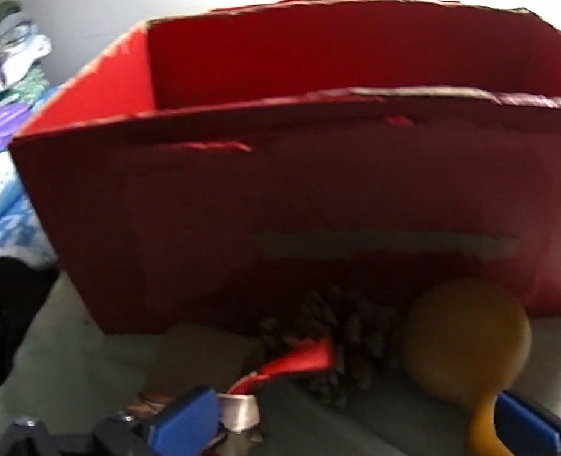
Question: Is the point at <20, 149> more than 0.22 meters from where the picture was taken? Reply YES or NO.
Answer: NO.

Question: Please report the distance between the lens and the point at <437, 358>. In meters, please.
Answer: The camera is 0.163 meters from the point at <437, 358>.

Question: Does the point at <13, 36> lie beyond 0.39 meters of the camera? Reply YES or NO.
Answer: YES.

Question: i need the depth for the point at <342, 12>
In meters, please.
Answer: The camera is 0.300 meters from the point at <342, 12>.

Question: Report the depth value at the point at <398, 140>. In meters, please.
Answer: It's roughly 0.157 meters from the lens.

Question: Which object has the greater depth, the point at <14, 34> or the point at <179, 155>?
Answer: The point at <14, 34>, I'd say.

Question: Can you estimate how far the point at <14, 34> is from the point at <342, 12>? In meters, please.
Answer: Looks like 0.578 meters.

